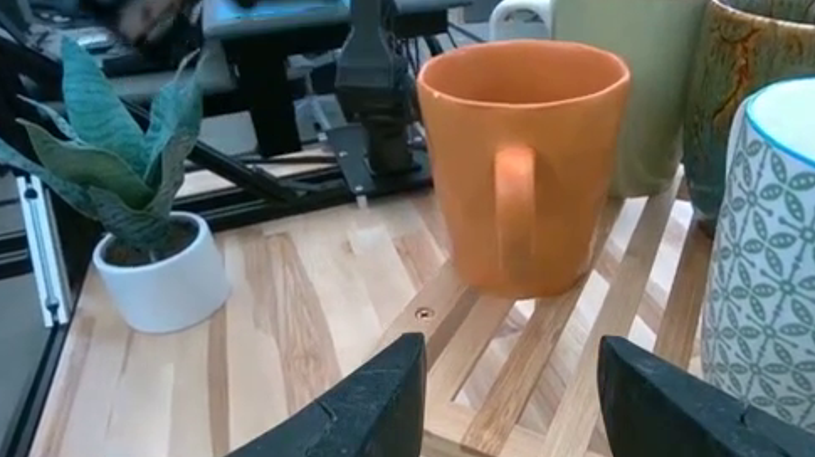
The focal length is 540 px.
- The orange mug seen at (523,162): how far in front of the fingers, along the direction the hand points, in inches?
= 3.9
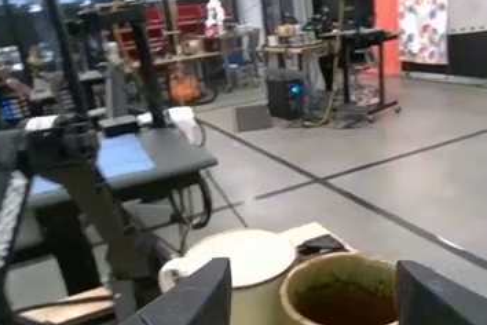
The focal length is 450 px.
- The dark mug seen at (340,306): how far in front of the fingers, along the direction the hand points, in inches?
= 8.5
